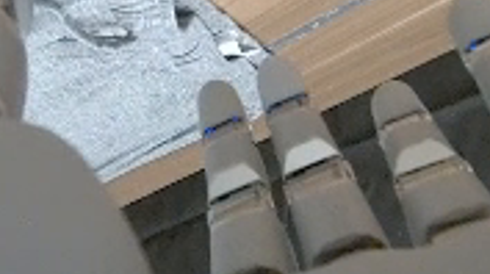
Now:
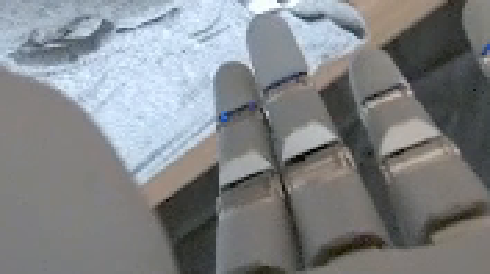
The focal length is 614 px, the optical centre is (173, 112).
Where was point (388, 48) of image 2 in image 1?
[330, 115]
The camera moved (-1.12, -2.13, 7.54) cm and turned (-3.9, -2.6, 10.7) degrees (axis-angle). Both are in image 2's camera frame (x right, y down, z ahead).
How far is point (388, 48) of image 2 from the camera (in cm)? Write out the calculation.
In image 1: (330, 115)
Lens distortion: small, but non-square pixels can throw off triangulation
Depth by eye ≈ 60.7 cm
